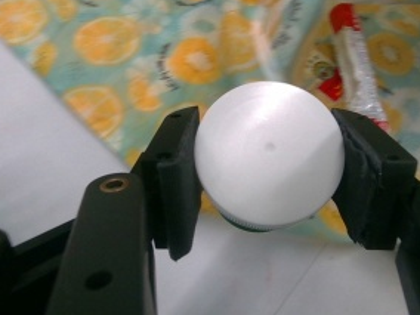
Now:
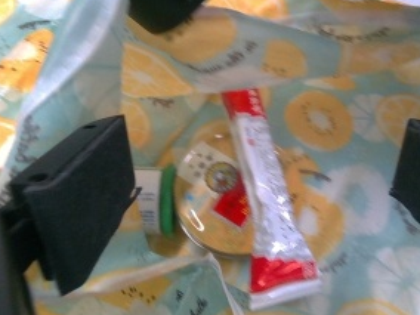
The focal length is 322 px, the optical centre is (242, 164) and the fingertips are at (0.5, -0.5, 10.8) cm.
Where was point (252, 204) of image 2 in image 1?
[346, 87]
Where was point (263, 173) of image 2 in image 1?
[361, 65]
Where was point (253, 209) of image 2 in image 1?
[347, 89]
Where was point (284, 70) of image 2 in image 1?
out of view
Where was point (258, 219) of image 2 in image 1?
[351, 94]
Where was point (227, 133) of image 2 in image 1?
[329, 45]
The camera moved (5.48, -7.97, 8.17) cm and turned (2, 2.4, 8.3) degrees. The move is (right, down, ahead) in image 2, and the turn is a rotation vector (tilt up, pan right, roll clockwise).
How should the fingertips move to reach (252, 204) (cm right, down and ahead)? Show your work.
Match in image 1: (346, 87)
Lens distortion: small
Corrected for the turn = (346, 87) rotated by (-2, -2.4, -8.3) degrees = (319, 87)
Disparity in y = 87 - 204 = -117 px
Pixels from centre = 87 - 164 = -77 px
Depth = (focal length * move down - pixels from centre * move ahead) / disparity = (322 * (-7.97) - (-77) * 8.17) / (-117) = (-2566.34 - (-629.09)) / (-117) = -1937.25 / (-117) = 16.6 cm
Right of the camera = (x - centre x) * depth / focal length = (252 - 242) * 16.6 / 322 = 0.5 cm
Down from the camera = (y - centre y) * depth / focal length = (204 - 164) * 16.6 / 322 = 2.1 cm
From the fingertips = (right, down, depth) - fingertips = (0.5, 2.1, 16.6) - (0.5, -0.5, 10.8) = (0.0, 2.6, 5.8) cm
Would closing now pinch that exact spot? no
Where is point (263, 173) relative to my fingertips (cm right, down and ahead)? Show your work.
Match in image 1: (361, 65)
Lens distortion: small
Corrected for the turn = (361, 65) rotated by (-2, -2.4, -8.3) degrees = (330, 64)
Disparity in y = 64 - 173 = -109 px
Pixels from centre = 64 - 164 = -100 px
Depth = (focal length * move down - pixels from centre * move ahead) / disparity = (322 * (-7.97) - (-100) * 8.17) / (-109) = (-2566.34 - (-817)) / (-109) = -1749.34 / (-109) = 16.0 cm
Right of the camera = (x - centre x) * depth / focal length = (263 - 242) * 16.0 / 322 = 1.0 cm
Down from the camera = (y - centre y) * depth / focal length = (173 - 164) * 16.0 / 322 = 0.4 cm
From the fingertips = (right, down, depth) - fingertips = (1.0, 0.4, 16.0) - (0.5, -0.5, 10.8) = (0.5, 0.9, 5.2) cm
Would closing now pinch that exact spot? no
